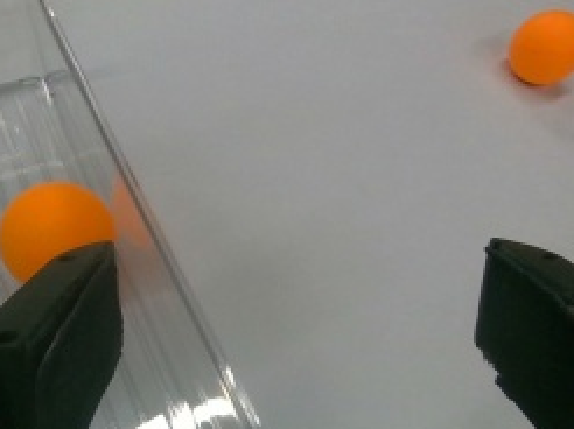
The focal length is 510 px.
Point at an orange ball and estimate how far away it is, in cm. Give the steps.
Location: (549, 43)
Opposite edges: (524, 23), (572, 71)
Size in pixels = sqrt((572 - 524)**2 + (71 - 23)**2) = 68 px
True size ~ 3.8 cm
Distance from the camera = focal length * true size / size in pixels = 510 * 3.8 / 68 = 28.5 cm
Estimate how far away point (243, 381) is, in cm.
18.7
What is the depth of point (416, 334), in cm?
20.6
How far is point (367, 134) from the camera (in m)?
0.262
